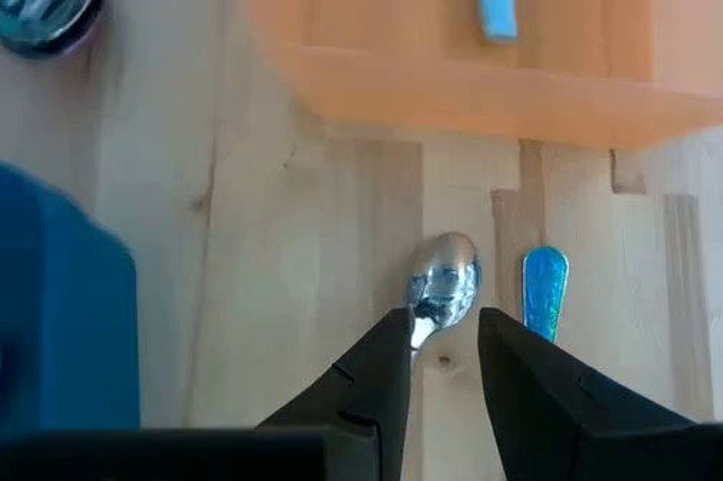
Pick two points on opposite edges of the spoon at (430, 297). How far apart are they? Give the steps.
Actual span ≈ 2.8 cm
Edges: (407, 297), (475, 297)
Apparent span = 475 − 407 = 68 px
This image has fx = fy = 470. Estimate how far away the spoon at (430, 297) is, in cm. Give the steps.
Distance from the camera = focal length × actual span / apparent span = 470 × 2.8 / 68 = 19.4 cm
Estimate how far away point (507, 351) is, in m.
0.086
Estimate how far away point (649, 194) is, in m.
0.215
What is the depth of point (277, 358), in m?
0.187
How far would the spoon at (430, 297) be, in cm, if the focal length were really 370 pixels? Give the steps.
Distance from the camera = focal length × actual span / apparent span = 370 × 2.8 / 68 = 15.2 cm
